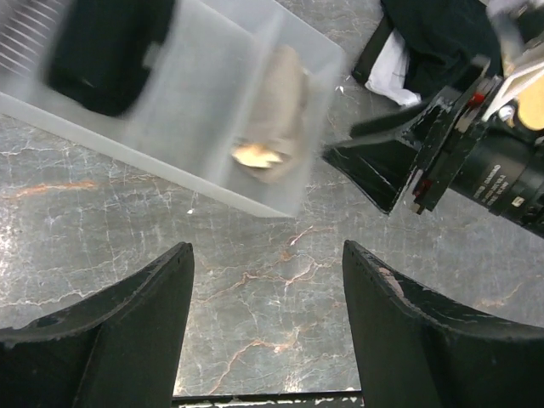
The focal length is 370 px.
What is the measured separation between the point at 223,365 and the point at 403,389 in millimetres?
287

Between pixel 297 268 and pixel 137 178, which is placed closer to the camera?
pixel 137 178

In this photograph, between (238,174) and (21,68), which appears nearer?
(21,68)

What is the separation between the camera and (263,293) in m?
0.36

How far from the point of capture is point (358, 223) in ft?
1.37

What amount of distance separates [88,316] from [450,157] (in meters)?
0.23

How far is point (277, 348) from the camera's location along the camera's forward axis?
36.3 centimetres

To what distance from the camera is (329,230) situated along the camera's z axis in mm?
399

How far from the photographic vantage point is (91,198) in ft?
0.95

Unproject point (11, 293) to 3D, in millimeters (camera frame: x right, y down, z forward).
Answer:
(-189, 65, 263)

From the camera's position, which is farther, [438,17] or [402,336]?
[438,17]

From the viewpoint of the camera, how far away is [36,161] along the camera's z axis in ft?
0.90

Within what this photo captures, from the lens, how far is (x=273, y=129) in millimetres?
313

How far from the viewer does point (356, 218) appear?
41.7cm

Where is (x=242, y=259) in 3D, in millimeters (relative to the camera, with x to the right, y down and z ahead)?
(-28, 53, 350)

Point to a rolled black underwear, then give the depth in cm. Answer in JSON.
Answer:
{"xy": [108, 53], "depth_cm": 28.5}

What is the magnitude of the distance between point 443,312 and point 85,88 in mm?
291

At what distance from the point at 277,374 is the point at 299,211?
164mm
